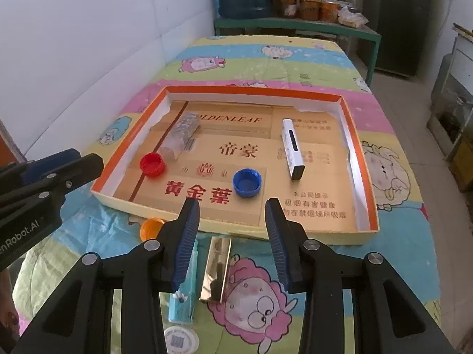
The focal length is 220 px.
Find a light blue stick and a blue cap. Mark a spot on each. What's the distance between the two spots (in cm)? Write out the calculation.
Light blue stick: pixel (183, 300), depth: about 14.4 cm
Blue cap: pixel (247, 182), depth: about 23.7 cm
Gap in the image plane: about 10.4 cm
Depth gap = 23.7 - 14.4 = 9.3 cm
Distance = sqrt(gap in the image plane^2 + depth gap^2) = sqrt(10.4^2 + 9.3^2) = 14.0 cm
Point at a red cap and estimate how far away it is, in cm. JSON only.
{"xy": [152, 164], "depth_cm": 26.0}
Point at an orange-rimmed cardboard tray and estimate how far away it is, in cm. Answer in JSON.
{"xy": [349, 137], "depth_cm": 26.0}
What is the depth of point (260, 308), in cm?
14.4
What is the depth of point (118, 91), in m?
0.381
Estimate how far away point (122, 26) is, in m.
0.352
